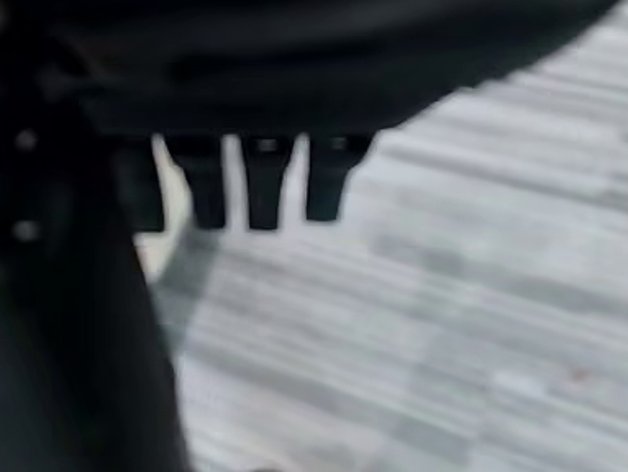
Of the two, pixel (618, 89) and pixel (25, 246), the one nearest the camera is pixel (25, 246).
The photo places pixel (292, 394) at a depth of 24.0 inches.
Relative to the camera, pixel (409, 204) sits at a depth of 26.0 inches.
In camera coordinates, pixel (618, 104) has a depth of 26.2 inches.
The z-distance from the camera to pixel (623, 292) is 23.6 inches.
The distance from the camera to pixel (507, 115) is 26.8 inches.
